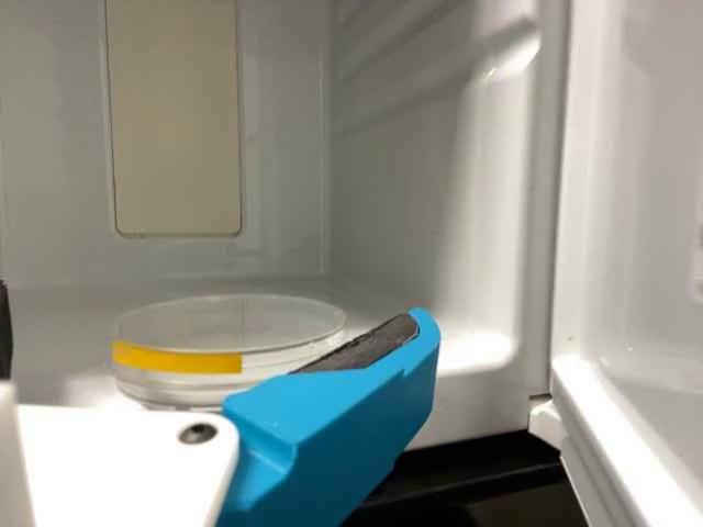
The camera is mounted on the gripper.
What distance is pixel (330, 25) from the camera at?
40.5 centimetres
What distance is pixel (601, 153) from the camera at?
18.3 centimetres
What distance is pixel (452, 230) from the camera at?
25.2 centimetres
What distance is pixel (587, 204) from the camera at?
19.0 centimetres
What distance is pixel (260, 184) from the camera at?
40.7 centimetres
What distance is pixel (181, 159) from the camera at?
38.7 centimetres
